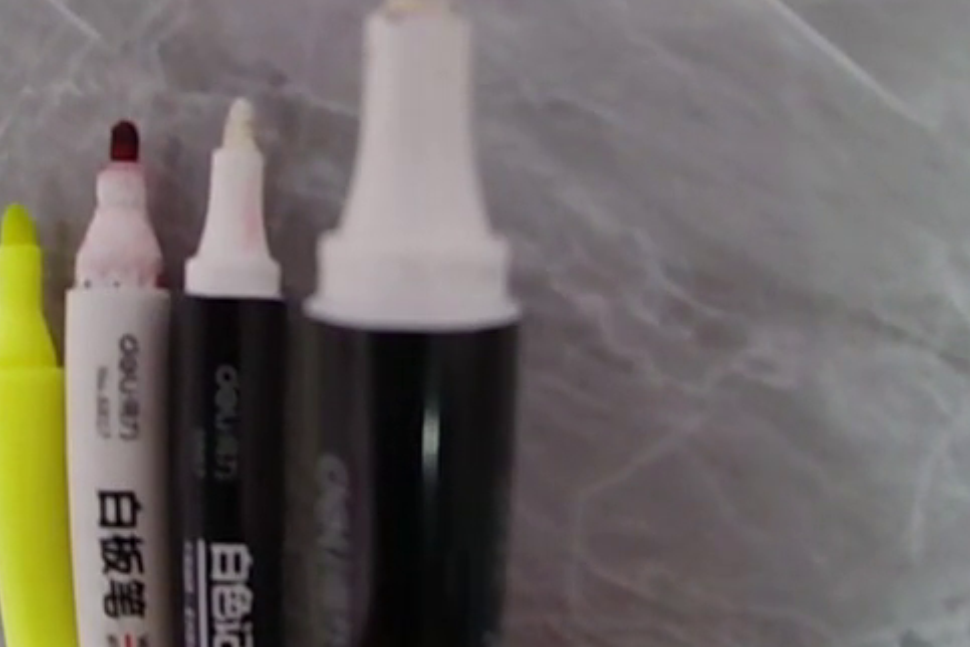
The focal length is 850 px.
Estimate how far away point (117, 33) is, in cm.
12.8
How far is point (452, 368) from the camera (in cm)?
5.0
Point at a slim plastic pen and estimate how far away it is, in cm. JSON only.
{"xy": [227, 481], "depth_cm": 10.5}
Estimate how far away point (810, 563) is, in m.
0.092
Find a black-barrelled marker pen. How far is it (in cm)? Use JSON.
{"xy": [412, 308], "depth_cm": 5.0}
